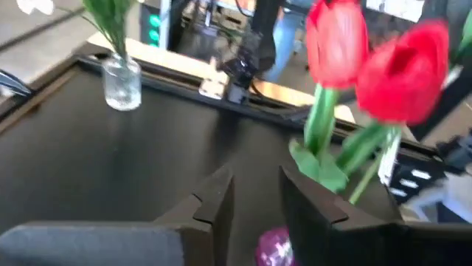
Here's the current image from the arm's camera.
Specify the displacement of the fingertips to the red tulip at x=336, y=29, resolved along the gripper's left-right, up-down and forward-back axes.
A: 4.0cm to the left, then 6.5cm down, then 3.4cm forward
B: 4.0cm to the left, then 6.5cm up, then 3.4cm forward
C: 4.0cm to the right, then 6.5cm up, then 3.4cm forward
D: 4.0cm to the right, then 6.5cm down, then 3.4cm forward
-> C
In the wrist view, how should the gripper be shifted to sit in line with the purple-pink vase?
A: 3.7cm to the right, then 19.0cm up
B: 3.7cm to the left, then 19.0cm down
C: 3.7cm to the right, then 19.0cm down
D: 3.7cm to the left, then 19.0cm up
-> C
How far does the camera sit from the purple-pink vase?
A: 30.3cm
B: 15.9cm
-> A
